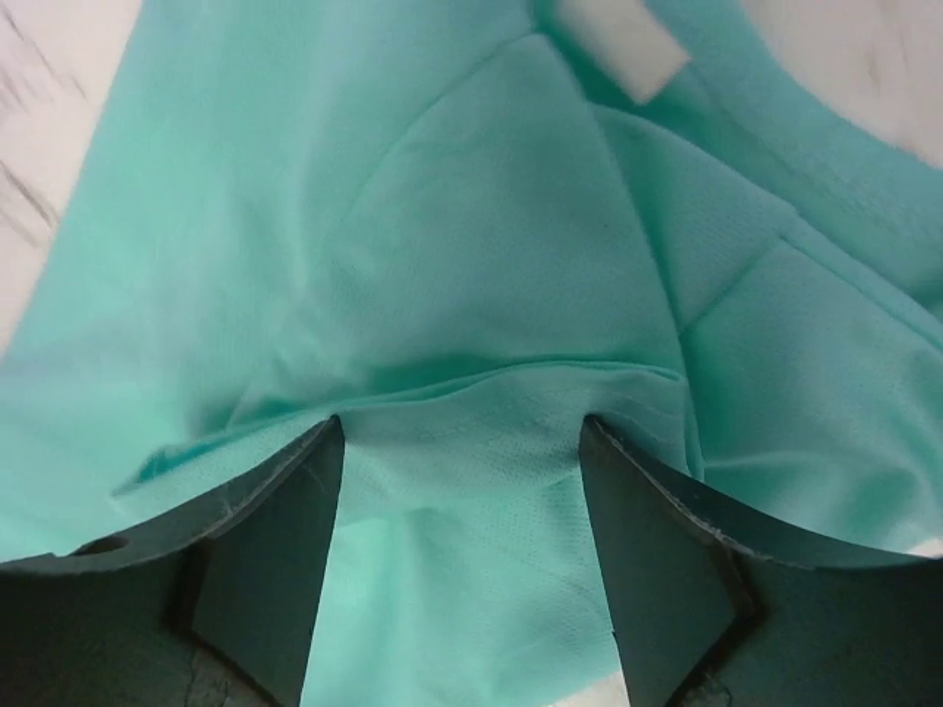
What horizontal direction, left or right, takes the white label near (621, 33) to the teal fabric near (391, 214) in this picture?
A) right
B) left
B)
Against the teal fabric near (391, 214), is the white label near (621, 33) down or up in the picture?
A) down
B) up
B)
